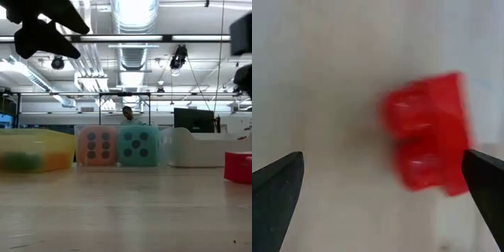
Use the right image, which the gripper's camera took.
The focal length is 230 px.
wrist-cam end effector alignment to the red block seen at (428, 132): right: 0.02m / up: 0.01m
